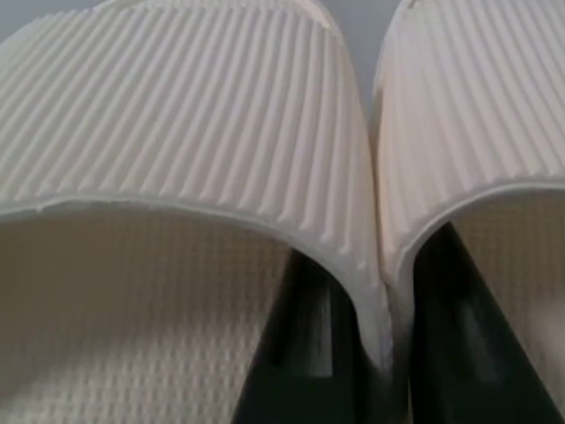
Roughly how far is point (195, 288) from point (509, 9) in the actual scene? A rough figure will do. ~10 cm
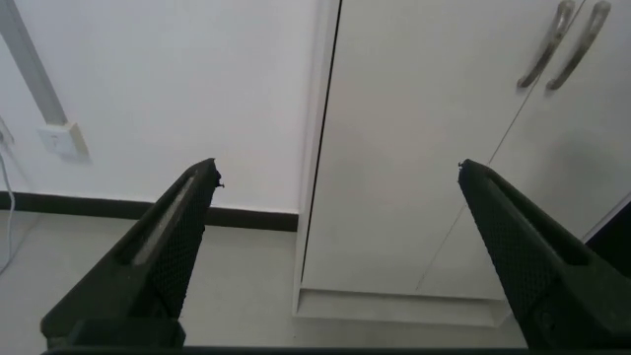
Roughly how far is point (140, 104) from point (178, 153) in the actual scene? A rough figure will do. ~15 cm
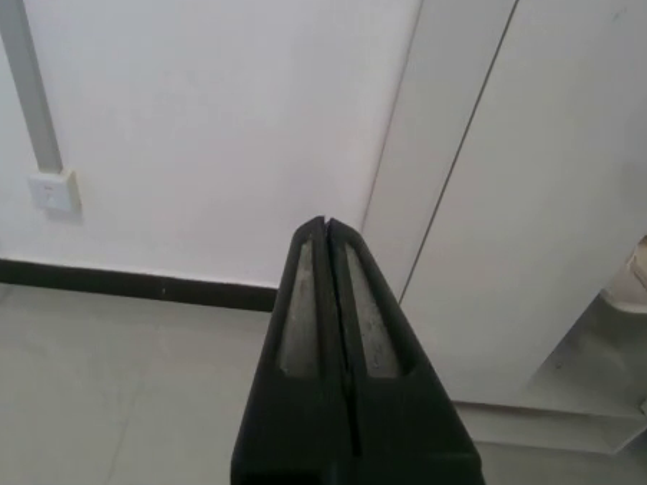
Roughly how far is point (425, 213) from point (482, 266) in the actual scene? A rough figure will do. ~12 cm
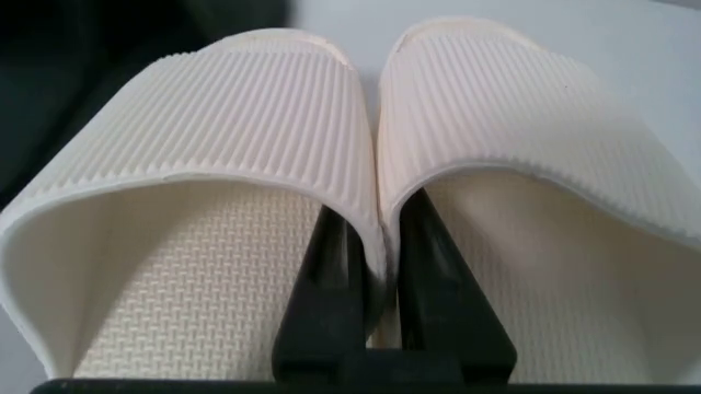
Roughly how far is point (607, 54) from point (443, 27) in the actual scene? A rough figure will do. ~20 cm
